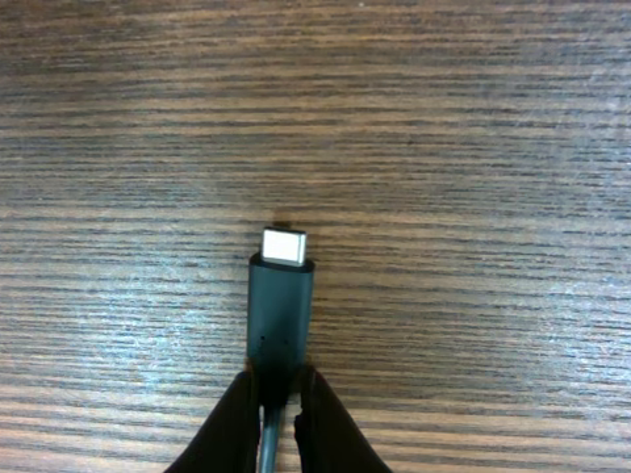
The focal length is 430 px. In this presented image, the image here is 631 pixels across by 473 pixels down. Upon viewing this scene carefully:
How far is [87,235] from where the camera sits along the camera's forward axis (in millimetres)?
84

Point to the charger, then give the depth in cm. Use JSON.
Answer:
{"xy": [281, 315], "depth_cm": 8.5}

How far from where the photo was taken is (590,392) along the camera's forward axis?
0.095 metres

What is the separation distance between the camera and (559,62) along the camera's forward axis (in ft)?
0.231

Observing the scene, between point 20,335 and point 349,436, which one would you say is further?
point 20,335

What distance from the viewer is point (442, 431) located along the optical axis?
100 millimetres

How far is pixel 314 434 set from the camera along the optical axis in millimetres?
68

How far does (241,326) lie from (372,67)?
0.187ft

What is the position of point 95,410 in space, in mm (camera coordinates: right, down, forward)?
(-55, 43, 101)

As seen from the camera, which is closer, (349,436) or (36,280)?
(349,436)

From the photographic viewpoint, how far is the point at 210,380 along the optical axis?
0.317 ft

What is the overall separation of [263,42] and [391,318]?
5.8 cm

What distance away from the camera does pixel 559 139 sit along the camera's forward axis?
7.5 centimetres

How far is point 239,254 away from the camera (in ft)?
0.277

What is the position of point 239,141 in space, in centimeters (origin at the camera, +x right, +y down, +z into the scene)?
(-1.4, -1.7, 7.6)

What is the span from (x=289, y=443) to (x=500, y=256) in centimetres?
6.4

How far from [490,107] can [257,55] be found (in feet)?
0.131
